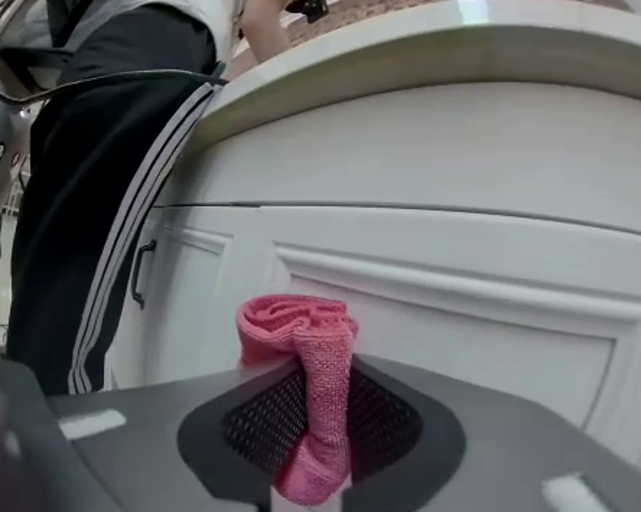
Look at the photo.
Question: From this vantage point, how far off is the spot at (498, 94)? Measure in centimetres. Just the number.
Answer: 9.1

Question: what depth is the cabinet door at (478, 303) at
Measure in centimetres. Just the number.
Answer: 9.1

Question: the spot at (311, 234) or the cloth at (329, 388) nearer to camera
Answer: cloth at (329, 388)

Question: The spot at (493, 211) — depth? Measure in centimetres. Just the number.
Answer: 9.1

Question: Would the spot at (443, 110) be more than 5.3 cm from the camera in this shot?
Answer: Yes.

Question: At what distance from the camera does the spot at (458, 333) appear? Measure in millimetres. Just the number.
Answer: 96

